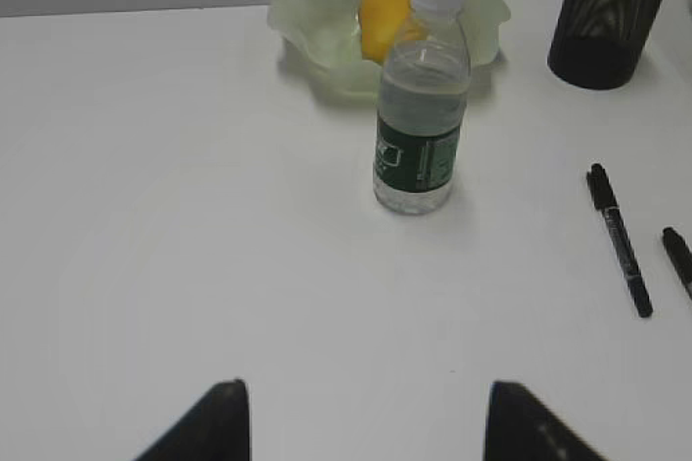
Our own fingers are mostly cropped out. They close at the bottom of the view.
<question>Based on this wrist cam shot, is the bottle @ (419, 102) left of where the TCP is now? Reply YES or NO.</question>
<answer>NO</answer>
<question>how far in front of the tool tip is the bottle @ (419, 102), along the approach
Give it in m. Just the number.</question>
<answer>0.324</answer>
